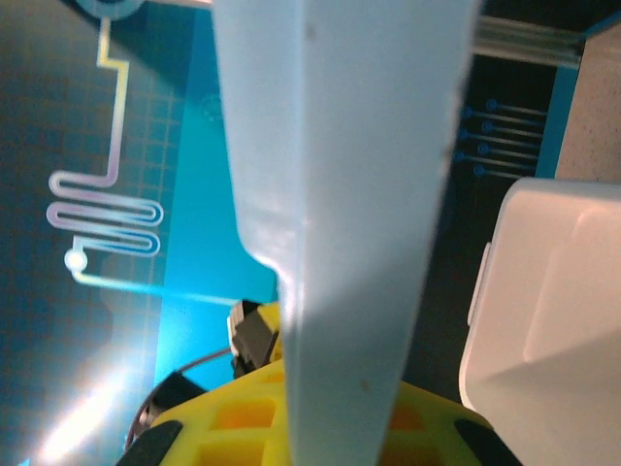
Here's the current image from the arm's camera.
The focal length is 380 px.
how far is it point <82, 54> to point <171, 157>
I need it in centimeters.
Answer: 22 cm.
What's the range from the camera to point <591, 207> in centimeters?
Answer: 35 cm.
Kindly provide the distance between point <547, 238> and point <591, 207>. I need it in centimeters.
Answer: 5 cm.
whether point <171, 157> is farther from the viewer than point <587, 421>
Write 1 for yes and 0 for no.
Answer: 1
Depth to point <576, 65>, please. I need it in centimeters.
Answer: 59 cm.
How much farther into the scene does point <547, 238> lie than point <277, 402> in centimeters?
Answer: 30 cm.
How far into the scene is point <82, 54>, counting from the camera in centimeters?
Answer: 61 cm.
